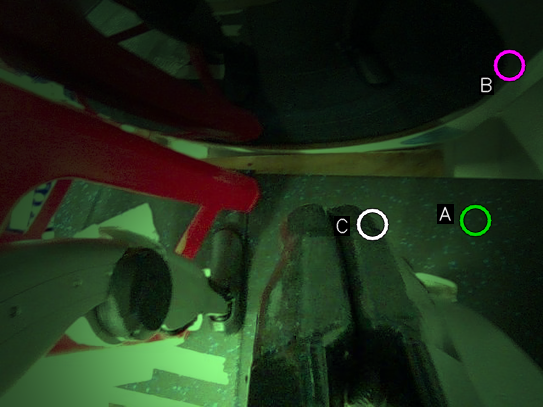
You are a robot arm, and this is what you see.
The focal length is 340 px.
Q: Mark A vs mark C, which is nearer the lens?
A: mark C
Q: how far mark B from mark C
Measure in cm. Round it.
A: 26
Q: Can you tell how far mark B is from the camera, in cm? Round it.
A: 25
